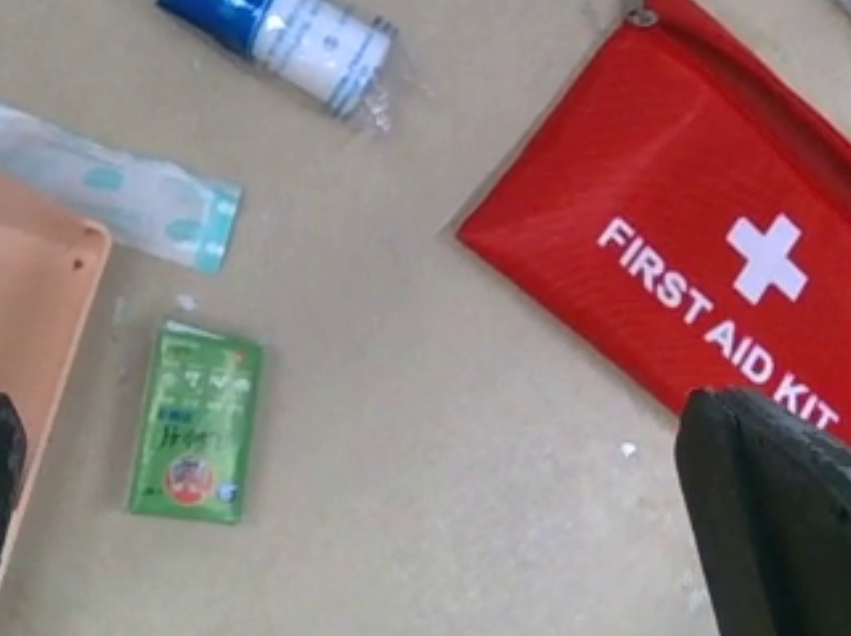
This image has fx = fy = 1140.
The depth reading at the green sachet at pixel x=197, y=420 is 34.8 cm.
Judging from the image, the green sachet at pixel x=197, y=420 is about 5.7 cm long.
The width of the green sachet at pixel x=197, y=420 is 3.4 cm.
